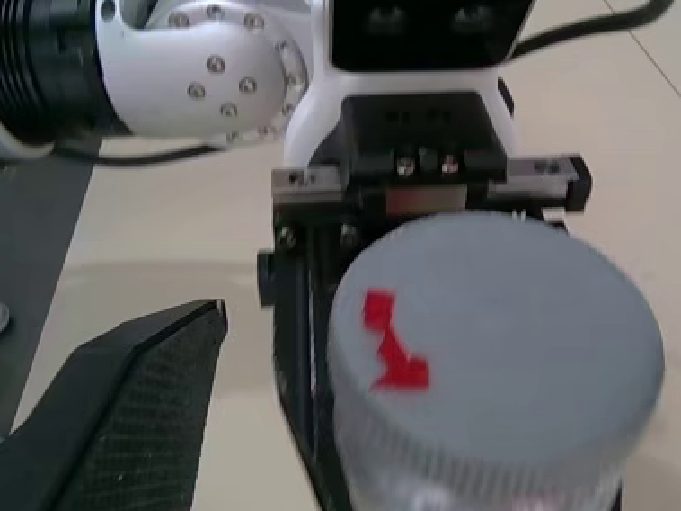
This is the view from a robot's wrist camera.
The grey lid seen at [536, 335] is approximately 4cm in width.
